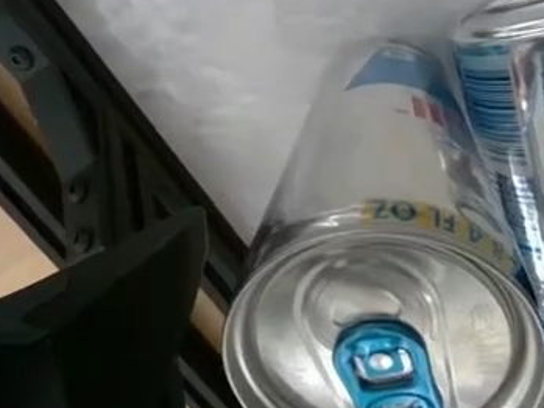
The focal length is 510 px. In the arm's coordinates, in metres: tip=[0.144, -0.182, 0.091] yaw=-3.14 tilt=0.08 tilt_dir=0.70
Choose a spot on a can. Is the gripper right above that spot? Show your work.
Can: at (382, 324)
Where the gripper would land: (376, 228)
Error right in the picture ≈ 0.000 m
Error up in the picture ≈ 0.003 m
Picture right, in the arm's axes = (cos(yaw), sin(yaw)) = (cos(-3.14), sin(-3.14)) = (-1.000, -0.002)
Picture up, in the arm's axes = (-sin(yaw), cos(yaw)) = (0.002, -1.000)
Move = error right * picture right + error up * picture up = 0.000 * (-1.000, -0.002) + 0.003 * (0.002, -1.000) = (0.000, -0.003) m
Target = tip + move = (0.144, -0.182) + (0.000, -0.003) = (0.144, -0.185) m
Length of the move = sqrt(0.000^2 + (-0.003)^2) = 0.003 m
Lined up (within 0.02 m)? 0.003 < 0.02, so yes
